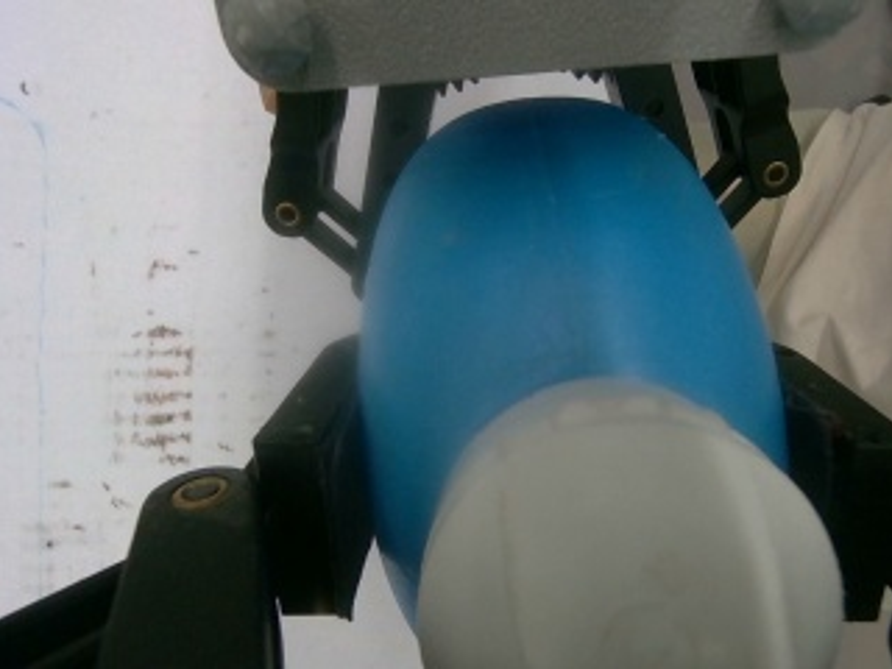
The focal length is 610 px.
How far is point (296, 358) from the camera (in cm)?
31.4
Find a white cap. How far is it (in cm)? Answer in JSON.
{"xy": [628, 550], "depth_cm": 5.3}
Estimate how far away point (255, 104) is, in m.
0.311
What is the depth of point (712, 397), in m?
0.075
